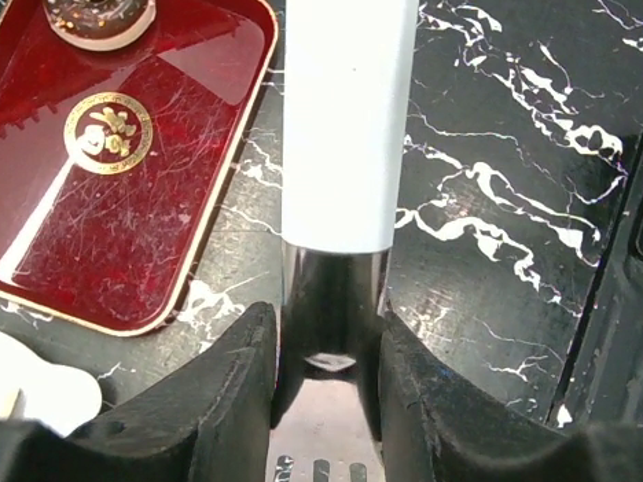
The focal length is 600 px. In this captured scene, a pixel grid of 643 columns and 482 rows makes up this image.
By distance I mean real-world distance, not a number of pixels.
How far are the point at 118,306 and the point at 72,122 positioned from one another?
0.123 m

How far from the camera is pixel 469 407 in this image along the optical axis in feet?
0.275

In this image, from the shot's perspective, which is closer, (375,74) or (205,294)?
(375,74)

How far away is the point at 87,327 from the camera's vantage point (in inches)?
14.43

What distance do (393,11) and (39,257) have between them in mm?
332

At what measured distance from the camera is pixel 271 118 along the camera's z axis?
15.97 inches

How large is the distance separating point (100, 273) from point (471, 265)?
0.791ft

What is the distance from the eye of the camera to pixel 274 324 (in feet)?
0.430

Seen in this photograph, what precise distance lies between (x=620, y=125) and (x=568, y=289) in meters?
0.133

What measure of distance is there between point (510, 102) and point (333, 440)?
1.184ft

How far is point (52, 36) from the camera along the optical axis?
1.291 ft

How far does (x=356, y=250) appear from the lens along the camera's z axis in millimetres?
112

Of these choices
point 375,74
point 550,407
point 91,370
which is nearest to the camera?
point 375,74

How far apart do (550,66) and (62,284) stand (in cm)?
37.1

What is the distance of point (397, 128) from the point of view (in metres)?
0.105

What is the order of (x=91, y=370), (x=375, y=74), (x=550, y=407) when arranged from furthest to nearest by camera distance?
(x=550, y=407), (x=91, y=370), (x=375, y=74)

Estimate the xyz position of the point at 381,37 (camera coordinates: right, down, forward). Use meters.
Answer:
(0.010, -0.033, 0.097)

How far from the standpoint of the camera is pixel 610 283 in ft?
1.354

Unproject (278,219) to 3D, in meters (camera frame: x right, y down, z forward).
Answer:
(-0.028, -0.014, 0.394)

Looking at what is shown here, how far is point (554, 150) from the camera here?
1.398 feet

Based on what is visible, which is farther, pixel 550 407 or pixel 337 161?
pixel 550 407

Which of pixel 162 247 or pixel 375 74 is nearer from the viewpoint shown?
pixel 375 74

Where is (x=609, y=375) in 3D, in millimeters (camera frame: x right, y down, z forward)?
(197, 92, 400)
